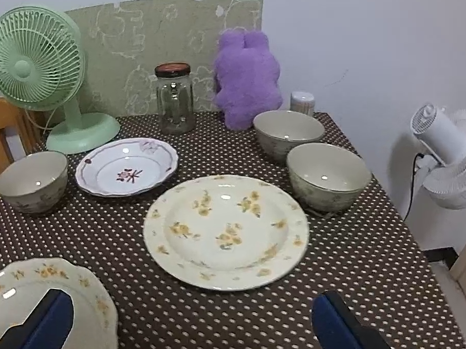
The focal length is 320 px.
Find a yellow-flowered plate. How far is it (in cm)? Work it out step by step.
Location: (225, 232)
Edges: (143, 233), (309, 233)
Size in the image = 309 - 143 = 166 px
Real size: about 20.0 cm
Distance from the camera = focal length * real size / size in the image = 320 * 20.0 / 166 = 38.6 cm
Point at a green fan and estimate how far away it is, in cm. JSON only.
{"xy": [40, 75], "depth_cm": 46.4}
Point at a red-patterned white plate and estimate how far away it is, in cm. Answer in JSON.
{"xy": [126, 173], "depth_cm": 52.8}
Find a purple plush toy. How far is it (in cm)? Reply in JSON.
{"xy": [246, 80], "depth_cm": 58.8}
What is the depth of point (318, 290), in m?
0.34
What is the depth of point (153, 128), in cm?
67.4
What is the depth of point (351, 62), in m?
0.64
